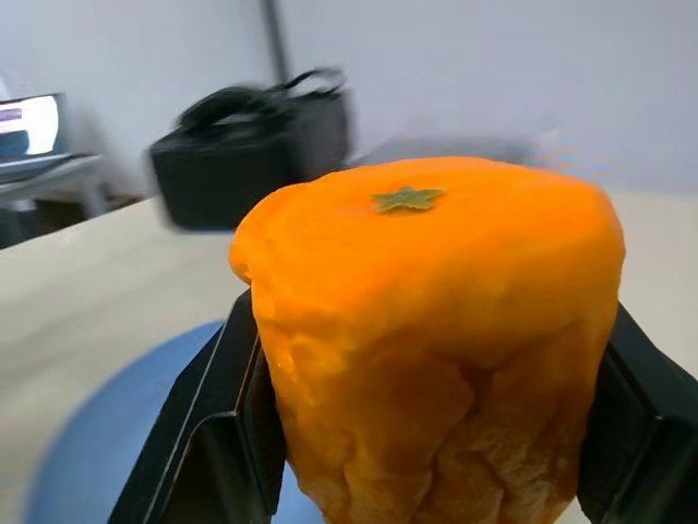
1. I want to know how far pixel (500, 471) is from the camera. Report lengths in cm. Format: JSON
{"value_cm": 6}
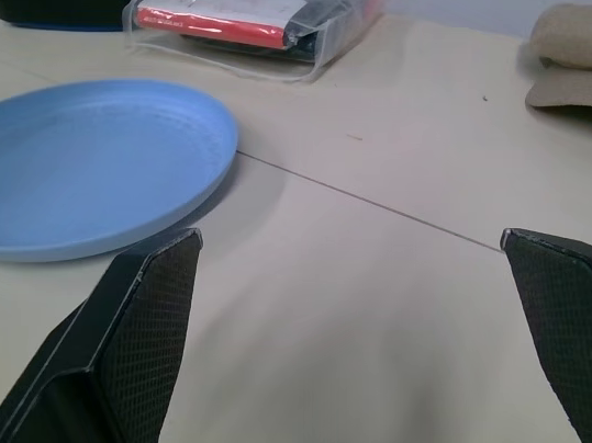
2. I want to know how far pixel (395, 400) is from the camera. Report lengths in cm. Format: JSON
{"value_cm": 17}
